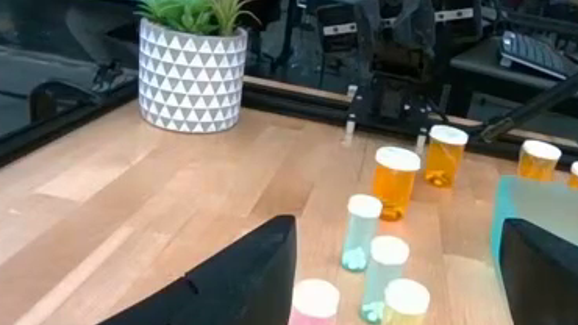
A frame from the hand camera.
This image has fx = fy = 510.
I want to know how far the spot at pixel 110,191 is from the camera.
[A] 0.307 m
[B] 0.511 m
B
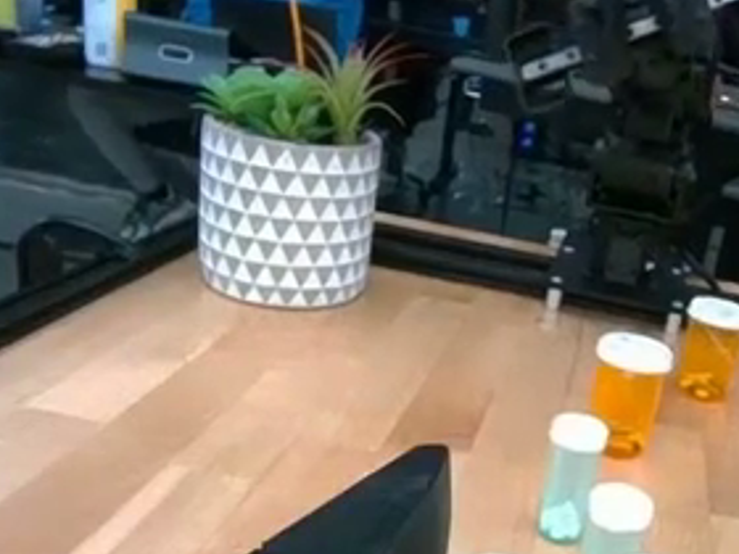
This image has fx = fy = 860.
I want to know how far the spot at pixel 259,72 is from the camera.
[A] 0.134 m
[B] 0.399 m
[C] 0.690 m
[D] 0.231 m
C
